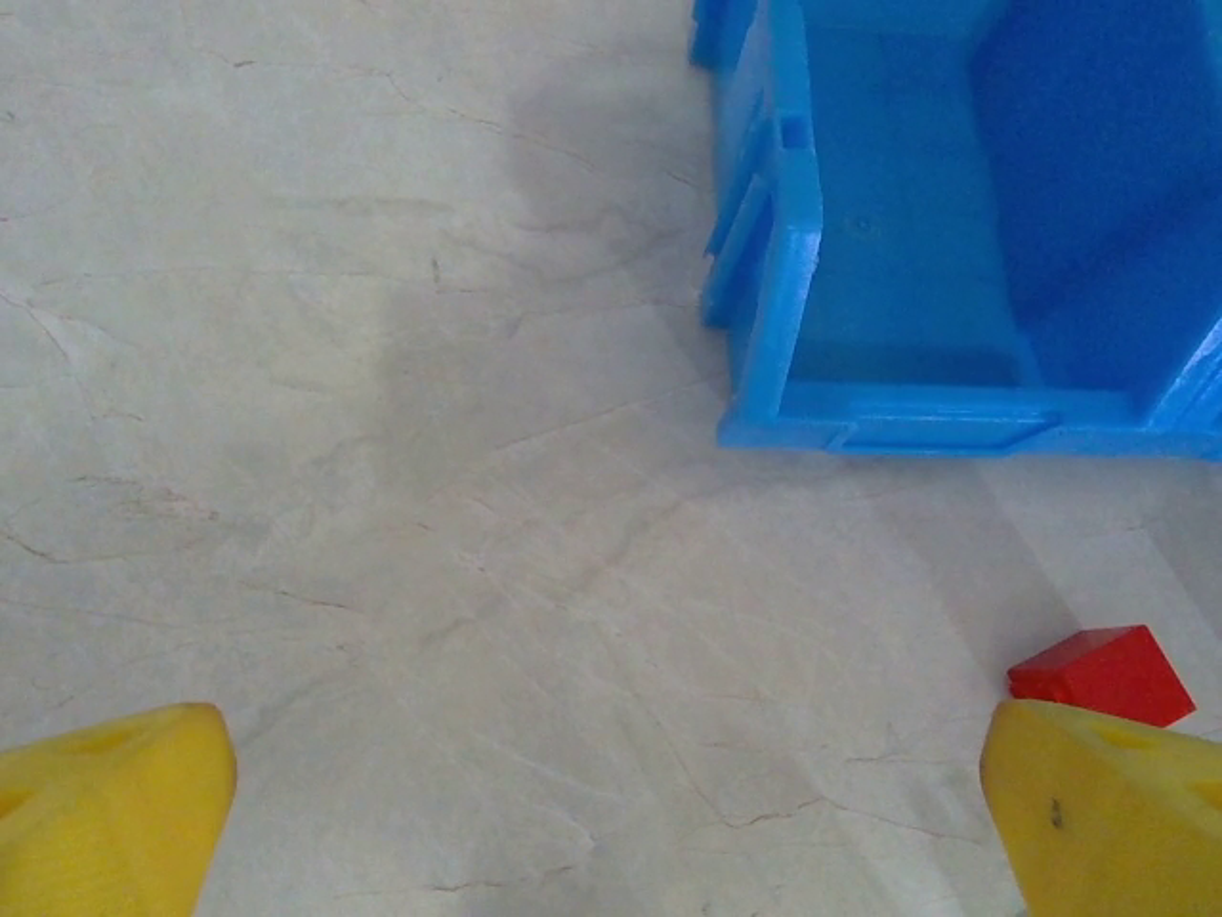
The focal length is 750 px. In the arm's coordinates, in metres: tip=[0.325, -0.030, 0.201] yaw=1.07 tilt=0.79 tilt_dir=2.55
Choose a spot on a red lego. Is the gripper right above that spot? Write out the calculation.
Red lego: at (1114, 669)
Spot straight below the gripper: (553, 730)
Error right in the picture ≈ 0.192 m
Error up in the picture ≈ 0.018 m
Picture right, in the arm's axes = (cos(yaw), sin(yaw)) = (cos(1.07), sin(1.07)) = (0.480, 0.877)
Picture up, in the arm's axes = (-sin(yaw), cos(yaw)) = (-0.877, 0.480)
Move = error right · picture right + error up · picture up = 0.192 · (0.480, 0.877) + 0.018 · (-0.877, 0.480) = (0.076, 0.177) m
Goal = tip + move = (0.325, -0.030) + (0.076, 0.177) = (0.401, 0.147) m
Distance to move = √(0.076² + 0.177²) = 0.193 m
Lined up (within 0.02 m)? 0.193 ≥ 0.02, so no
